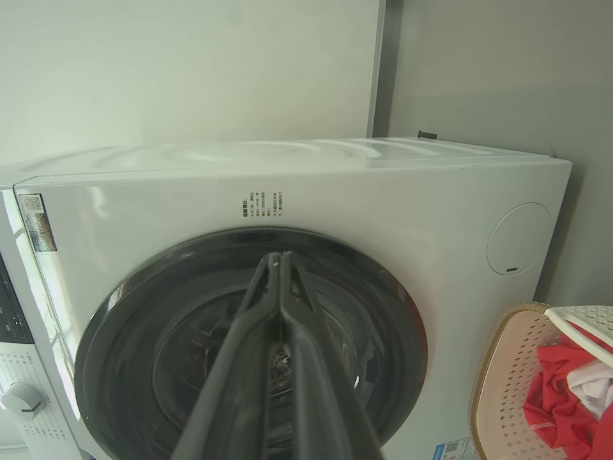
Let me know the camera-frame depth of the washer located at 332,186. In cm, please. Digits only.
40.1
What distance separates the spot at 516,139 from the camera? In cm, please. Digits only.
58.4
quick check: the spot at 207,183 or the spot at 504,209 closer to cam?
spot at 207,183
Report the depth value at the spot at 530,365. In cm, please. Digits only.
44.3
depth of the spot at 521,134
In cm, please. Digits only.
57.8
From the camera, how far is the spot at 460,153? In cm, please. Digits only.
55.9
